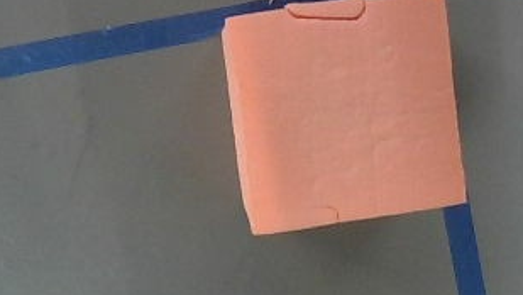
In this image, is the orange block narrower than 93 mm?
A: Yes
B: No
A
